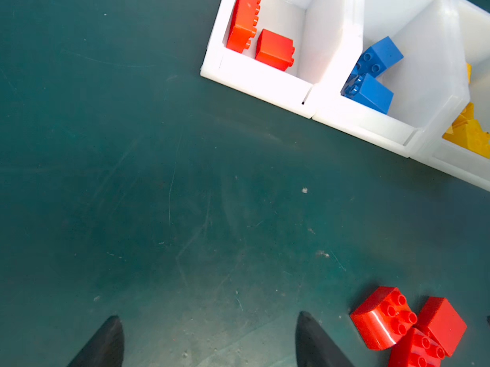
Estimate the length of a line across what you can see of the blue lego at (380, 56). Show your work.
True span ≈ 5.9 cm
Opposite edges: (355, 74), (395, 46)
Apparent span = √((395 - 355)² + (74 - 46)²) = 49 px
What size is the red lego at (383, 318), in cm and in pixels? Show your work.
True span ≈ 5.2 cm
Opposite edges: (362, 339), (405, 298)
Apparent span = √((405 - 362)² + (339 - 298)²) = 59 px
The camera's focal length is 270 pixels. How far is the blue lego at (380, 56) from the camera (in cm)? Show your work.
Distance = focal length · true span / apparent span = 270 · 5.9 / 49 = 32.5 cm
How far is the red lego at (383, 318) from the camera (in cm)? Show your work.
Distance = focal length · true span / apparent span = 270 · 5.2 / 59 = 23.8 cm
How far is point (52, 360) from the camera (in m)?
0.182
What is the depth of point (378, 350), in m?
0.229
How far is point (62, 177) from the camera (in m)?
0.217
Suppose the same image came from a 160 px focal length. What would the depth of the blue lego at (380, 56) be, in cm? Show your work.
Distance = focal length · true span / apparent span = 160 · 5.9 / 49 = 19.3 cm
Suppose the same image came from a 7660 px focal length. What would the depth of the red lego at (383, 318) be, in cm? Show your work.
Distance = focal length · true span / apparent span = 7660 · 5.2 / 59 = 675.1 cm
